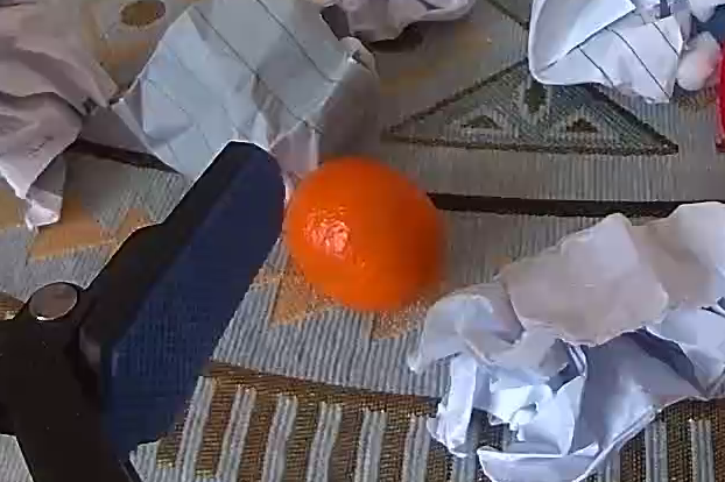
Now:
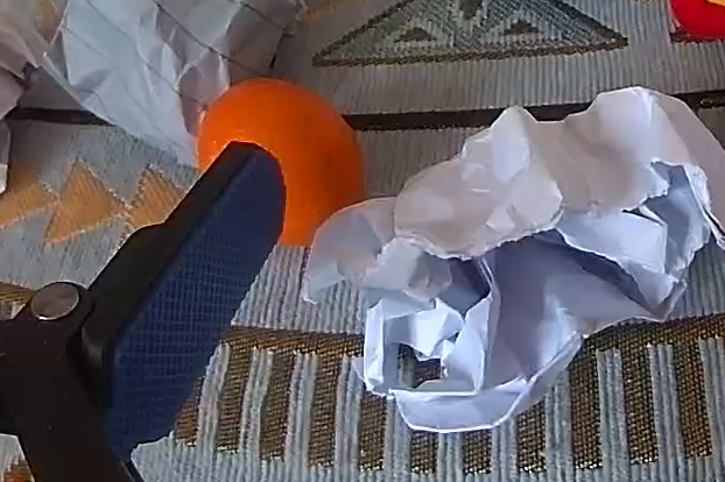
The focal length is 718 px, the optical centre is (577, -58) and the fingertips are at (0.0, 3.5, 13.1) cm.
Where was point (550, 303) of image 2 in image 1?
[625, 381]
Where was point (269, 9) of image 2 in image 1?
[363, 91]
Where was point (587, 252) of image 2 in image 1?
[663, 340]
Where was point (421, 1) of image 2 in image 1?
[487, 90]
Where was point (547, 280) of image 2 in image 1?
[621, 361]
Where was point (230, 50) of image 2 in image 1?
[323, 126]
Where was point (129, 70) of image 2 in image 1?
[214, 129]
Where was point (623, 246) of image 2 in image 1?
[697, 337]
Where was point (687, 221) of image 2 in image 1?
out of view
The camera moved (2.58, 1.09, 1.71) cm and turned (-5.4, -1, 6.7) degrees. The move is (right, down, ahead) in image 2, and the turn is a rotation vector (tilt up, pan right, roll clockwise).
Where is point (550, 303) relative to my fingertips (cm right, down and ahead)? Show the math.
Same point in image 1: (625, 381)
Lens distortion: too large to triangulate
Estimated depth ≈ 11.1 cm
Right of the camera ≈ -0.5 cm
Down from the camera ≈ 6.1 cm
Offset = (right, down, depth) - fingertips = (-0.5, 6.1, 11.1) - (0.0, 3.5, 13.1) = (-0.5, 2.6, -2.0) cm
Between the fingers? no
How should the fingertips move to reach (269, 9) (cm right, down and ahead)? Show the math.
Same point in image 1: (363, 91)
Lens distortion: too large to triangulate
Estimated depth ≈ 16.0 cm
Right of the camera ≈ -7.4 cm
Down from the camera ≈ 1.6 cm
Offset = (right, down, depth) - fingertips = (-7.4, 1.6, 16.0) - (0.0, 3.5, 13.1) = (-7.4, -1.9, 2.9) cm
Between the fingers? no
